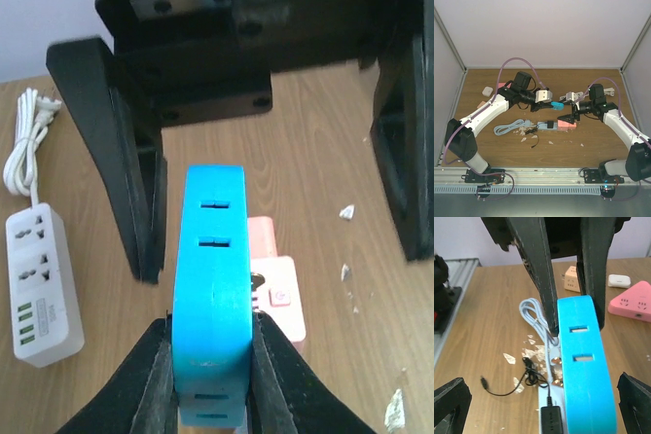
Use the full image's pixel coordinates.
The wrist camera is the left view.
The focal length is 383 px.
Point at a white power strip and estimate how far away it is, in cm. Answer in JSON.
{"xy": [45, 283], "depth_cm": 34.8}
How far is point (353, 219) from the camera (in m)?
0.370
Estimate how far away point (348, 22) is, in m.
0.119
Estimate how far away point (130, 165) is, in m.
0.117
